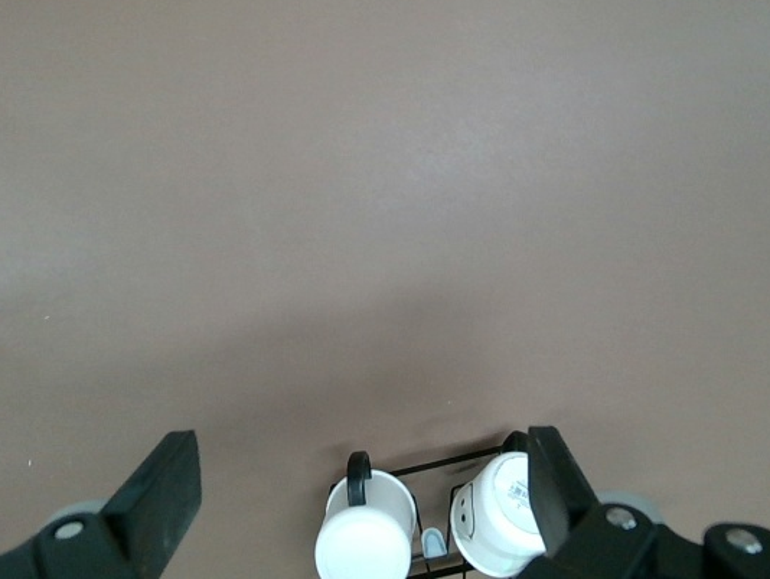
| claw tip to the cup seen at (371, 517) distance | 398 millimetres |
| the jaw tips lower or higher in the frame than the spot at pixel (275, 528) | higher |
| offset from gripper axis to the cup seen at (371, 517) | left 14 millimetres, then down 237 millimetres |
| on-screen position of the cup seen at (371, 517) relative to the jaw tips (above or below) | below |
